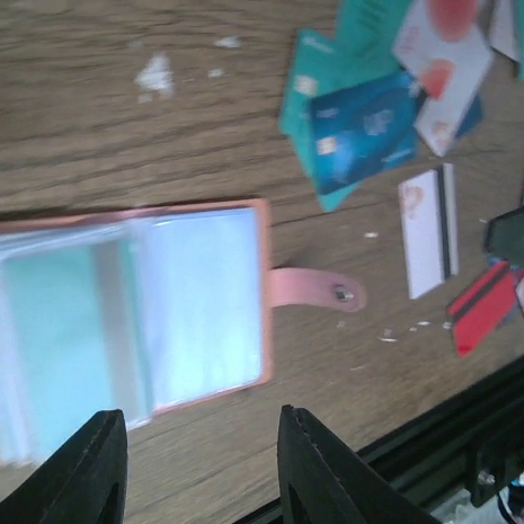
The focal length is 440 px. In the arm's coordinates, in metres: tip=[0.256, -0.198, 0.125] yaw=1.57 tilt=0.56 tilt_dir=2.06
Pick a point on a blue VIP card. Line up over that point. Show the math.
Blue VIP card: pixel (360, 124)
Spot straight below the gripper: (82, 318)
Gap right in the image ≈ 0.170 m
Gap up in the image ≈ 0.090 m
Image right, in the arm's axes = (cos(yaw), sin(yaw)) = (cos(1.57), sin(1.57)) = (0.001, 1.000)
Image up, in the arm's axes = (-sin(yaw), cos(yaw)) = (-1.000, 0.001)
Move = gap right × image right + gap up × image up = 0.170 × (0.001, 1.000) + 0.090 × (-1.000, 0.001) = (-0.090, 0.170) m
Goal = tip + move = (0.256, -0.198) + (-0.090, 0.170) = (0.166, -0.028) m
Length of the move = √((-0.090)² + 0.170²) = 0.192 m
Lined up already (within 0.02 m)? 0.192 ≥ 0.02, so no
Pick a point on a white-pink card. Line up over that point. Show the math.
White-pink card: pixel (440, 45)
Spot straight below the gripper: (82, 318)
Gap right in the image ≈ 0.238 m
Gap up in the image ≈ 0.143 m
Image right, in the arm's axes = (cos(yaw), sin(yaw)) = (cos(1.57), sin(1.57)) = (0.001, 1.000)
Image up, in the arm's axes = (-sin(yaw), cos(yaw)) = (-1.000, 0.001)
Move = gap right × image right + gap up × image up = 0.238 × (0.001, 1.000) + 0.143 × (-1.000, 0.001) = (-0.143, 0.238) m
Goal = tip + move = (0.256, -0.198) + (-0.143, 0.238) = (0.113, 0.040) m
Length of the move = √((-0.143)² + 0.238²) = 0.278 m
Lined up already (within 0.02 m)? 0.278 ≥ 0.02, so no
